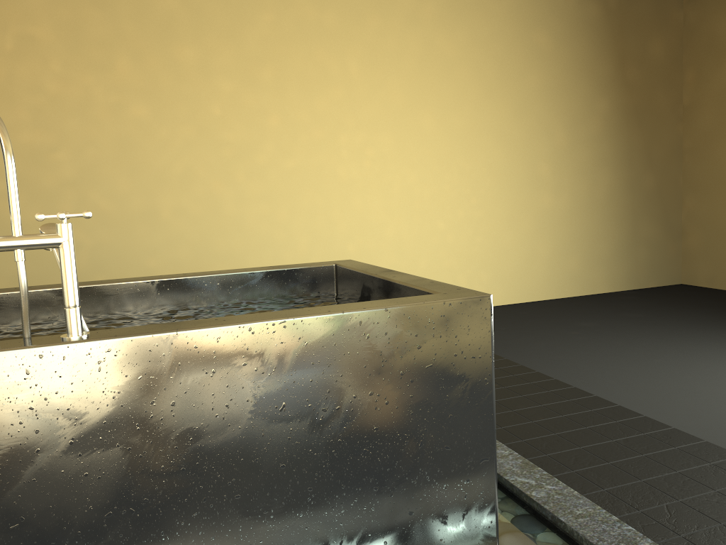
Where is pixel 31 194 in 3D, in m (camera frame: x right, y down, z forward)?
(-2.19, -0.45, 4.15)

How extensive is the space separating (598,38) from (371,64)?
218 cm

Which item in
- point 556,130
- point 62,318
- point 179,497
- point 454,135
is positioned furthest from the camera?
point 556,130

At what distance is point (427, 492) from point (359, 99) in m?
3.82

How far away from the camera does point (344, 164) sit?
486 centimetres

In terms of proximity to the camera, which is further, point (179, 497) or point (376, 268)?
point (376, 268)

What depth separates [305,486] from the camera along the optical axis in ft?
4.56

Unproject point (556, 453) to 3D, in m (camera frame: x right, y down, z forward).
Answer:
(0.73, 0.72, 2.37)

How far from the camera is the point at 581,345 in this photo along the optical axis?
156 inches

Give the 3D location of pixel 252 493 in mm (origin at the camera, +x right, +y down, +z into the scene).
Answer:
(-238, 494, 1349)

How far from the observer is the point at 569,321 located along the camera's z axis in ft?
15.4

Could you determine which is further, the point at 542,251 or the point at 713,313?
the point at 542,251

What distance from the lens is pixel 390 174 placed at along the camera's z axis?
16.4ft

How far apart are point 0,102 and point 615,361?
13.5 ft

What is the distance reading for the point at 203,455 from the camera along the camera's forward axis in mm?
1307

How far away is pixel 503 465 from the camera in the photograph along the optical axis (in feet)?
6.92

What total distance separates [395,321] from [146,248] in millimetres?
3402

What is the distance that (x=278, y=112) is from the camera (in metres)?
4.66

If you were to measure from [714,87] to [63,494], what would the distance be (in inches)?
240

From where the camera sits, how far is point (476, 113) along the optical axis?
5209mm

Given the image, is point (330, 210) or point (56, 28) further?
point (330, 210)

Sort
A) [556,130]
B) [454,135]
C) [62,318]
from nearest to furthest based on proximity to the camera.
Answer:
[62,318] < [454,135] < [556,130]

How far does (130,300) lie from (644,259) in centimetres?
513
